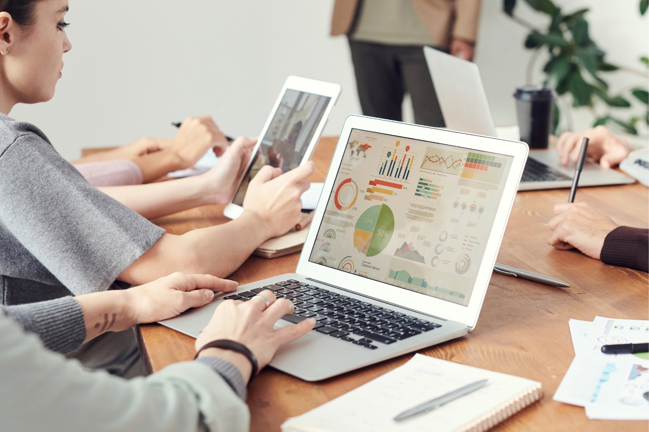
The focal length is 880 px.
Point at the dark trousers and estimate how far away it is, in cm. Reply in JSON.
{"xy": [395, 82], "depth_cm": 280.5}
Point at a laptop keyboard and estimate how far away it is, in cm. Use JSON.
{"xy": [344, 314], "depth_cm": 99.6}
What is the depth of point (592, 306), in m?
1.048
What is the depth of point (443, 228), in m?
1.019
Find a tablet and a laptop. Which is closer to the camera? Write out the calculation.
Tablet: at (289, 132), depth ≈ 132.7 cm
Laptop: at (391, 247), depth ≈ 104.8 cm
Depths: 104.8 < 132.7
Closer to the camera: laptop
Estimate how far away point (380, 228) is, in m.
1.062
